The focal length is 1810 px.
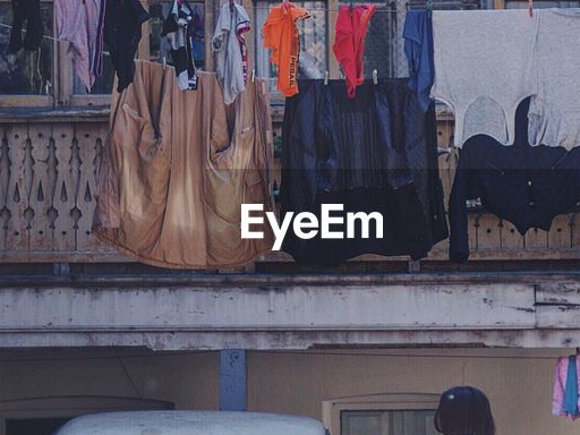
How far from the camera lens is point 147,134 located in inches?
533

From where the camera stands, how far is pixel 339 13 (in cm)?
1362

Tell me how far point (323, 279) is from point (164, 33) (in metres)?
2.20

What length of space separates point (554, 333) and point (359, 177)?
6.32ft

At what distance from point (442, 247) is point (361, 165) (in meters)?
1.07

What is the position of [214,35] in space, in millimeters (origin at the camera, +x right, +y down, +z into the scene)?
(-563, -1365, 13668)

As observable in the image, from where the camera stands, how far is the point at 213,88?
13.6m

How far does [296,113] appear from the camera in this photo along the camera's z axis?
44.4ft

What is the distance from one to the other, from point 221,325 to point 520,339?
2.29 m

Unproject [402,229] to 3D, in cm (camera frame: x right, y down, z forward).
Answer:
(84, 9, 1347)

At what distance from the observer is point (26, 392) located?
15.3 m

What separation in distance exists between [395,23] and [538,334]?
273 centimetres

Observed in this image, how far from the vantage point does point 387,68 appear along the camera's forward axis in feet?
46.7

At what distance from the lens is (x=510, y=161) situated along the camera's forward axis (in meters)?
13.3

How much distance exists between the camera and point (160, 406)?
1519cm

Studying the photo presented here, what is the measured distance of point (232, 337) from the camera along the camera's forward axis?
13.9 meters

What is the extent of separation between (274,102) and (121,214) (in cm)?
163

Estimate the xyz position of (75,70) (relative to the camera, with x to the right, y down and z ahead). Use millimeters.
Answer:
(-1603, -1099, 13713)
